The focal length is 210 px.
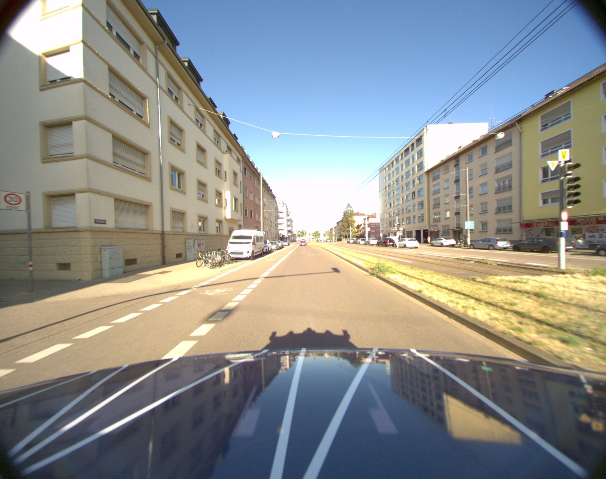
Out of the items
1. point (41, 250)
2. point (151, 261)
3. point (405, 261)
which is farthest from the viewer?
point (405, 261)

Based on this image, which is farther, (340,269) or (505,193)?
(505,193)

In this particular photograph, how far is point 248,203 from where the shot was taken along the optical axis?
33.9 m

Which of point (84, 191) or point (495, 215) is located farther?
point (495, 215)

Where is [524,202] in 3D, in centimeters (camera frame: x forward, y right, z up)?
(2519, 2605, 470)

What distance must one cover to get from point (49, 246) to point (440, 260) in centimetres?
2107

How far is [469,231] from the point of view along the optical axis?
29630mm

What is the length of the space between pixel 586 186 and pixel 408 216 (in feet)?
109

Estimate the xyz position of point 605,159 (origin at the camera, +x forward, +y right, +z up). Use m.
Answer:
(18.42, 26.06, 7.12)

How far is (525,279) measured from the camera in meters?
7.83

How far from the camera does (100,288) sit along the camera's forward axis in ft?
26.9

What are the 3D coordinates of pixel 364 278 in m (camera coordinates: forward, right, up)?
(9.00, 2.53, -1.55)

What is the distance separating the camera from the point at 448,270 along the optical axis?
10245mm

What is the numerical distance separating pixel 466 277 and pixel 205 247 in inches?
691

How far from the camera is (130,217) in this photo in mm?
11232

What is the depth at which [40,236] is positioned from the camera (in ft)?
30.6

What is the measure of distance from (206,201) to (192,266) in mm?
8091

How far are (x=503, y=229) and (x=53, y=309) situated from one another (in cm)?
4019

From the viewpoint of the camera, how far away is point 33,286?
343 inches

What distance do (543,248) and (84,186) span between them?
32.5 meters

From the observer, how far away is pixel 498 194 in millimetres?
28608

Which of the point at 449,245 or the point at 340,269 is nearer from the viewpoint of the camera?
the point at 340,269

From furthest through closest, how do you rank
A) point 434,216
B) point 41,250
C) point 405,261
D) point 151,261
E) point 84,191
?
1. point 434,216
2. point 405,261
3. point 151,261
4. point 41,250
5. point 84,191
